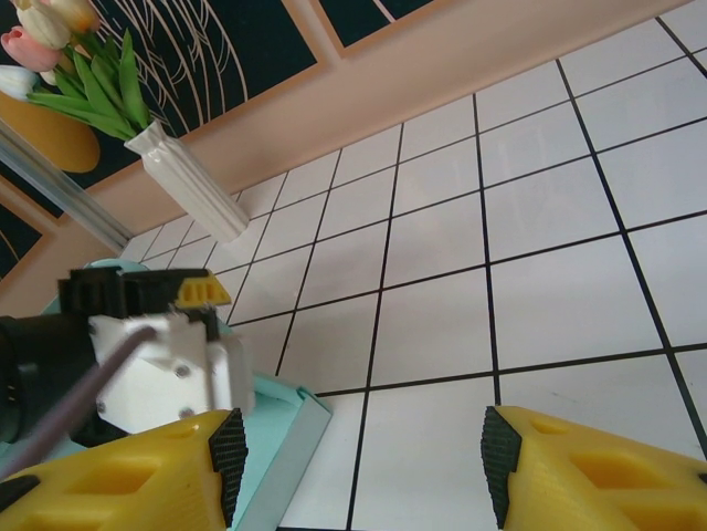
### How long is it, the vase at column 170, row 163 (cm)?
About 18.0 centimetres.

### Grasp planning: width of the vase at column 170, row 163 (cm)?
About 5.7 centimetres.

